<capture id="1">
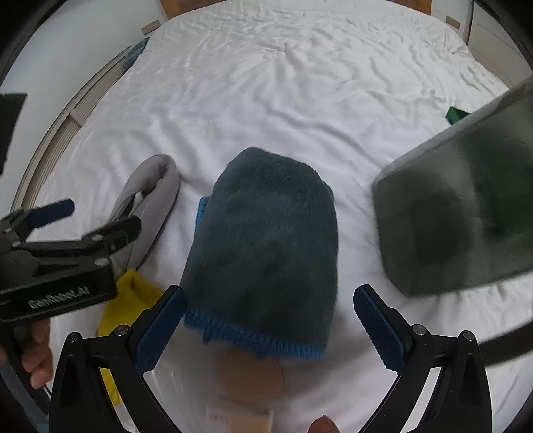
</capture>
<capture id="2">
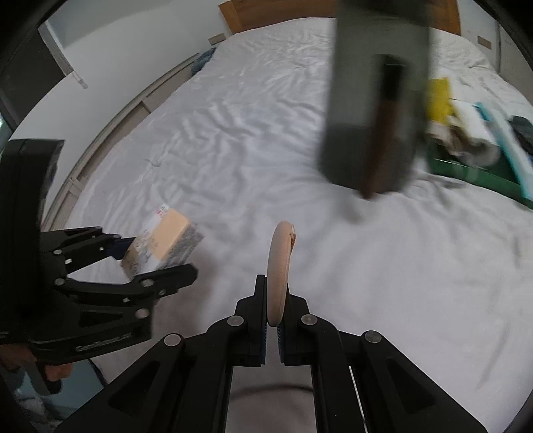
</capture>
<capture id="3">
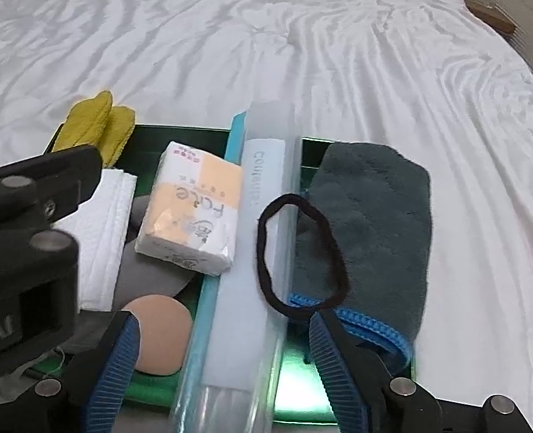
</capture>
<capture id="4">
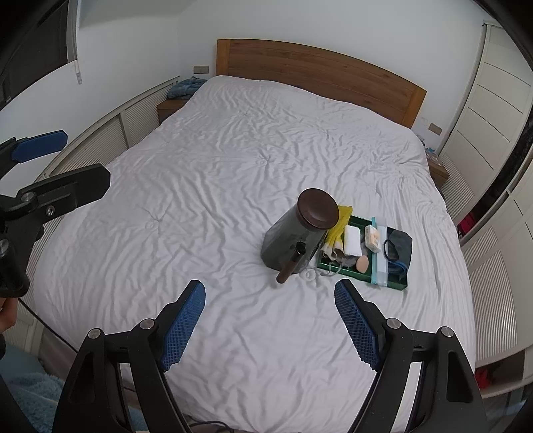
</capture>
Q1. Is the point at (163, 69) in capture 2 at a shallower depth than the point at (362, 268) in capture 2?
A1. No

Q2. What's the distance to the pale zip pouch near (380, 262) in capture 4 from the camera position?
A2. Roughly 52.3 centimetres from the viewpoint.

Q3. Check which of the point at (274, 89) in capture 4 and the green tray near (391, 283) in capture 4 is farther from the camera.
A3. The point at (274, 89) in capture 4 is the more distant one.

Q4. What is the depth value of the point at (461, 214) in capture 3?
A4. I'd say 31.1 centimetres.

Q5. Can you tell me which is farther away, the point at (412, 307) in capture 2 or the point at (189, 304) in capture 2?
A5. My answer is the point at (189, 304) in capture 2.

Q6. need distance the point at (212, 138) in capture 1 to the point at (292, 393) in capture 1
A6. Looks like 35.0 centimetres.

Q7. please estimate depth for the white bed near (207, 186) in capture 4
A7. I'd say 66.6 centimetres.

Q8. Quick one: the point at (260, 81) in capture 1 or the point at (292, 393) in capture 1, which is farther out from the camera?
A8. The point at (260, 81) in capture 1 is more distant.

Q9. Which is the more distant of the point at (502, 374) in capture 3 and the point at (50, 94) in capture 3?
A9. Farther: the point at (50, 94) in capture 3

